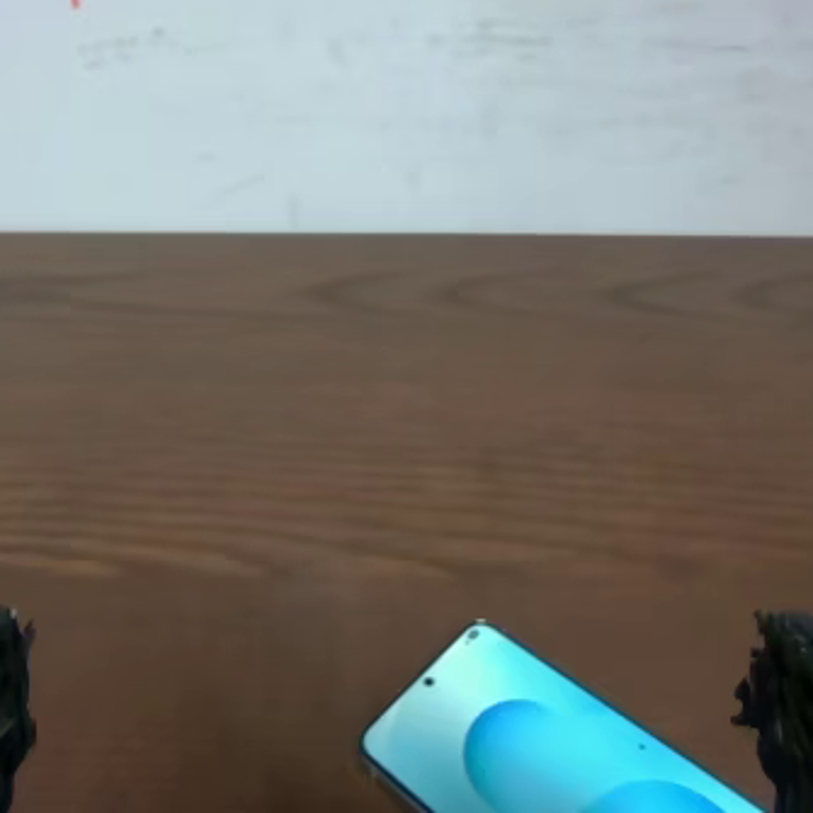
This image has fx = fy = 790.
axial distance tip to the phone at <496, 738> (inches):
4.1
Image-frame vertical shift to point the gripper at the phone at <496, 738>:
down
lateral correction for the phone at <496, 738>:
right
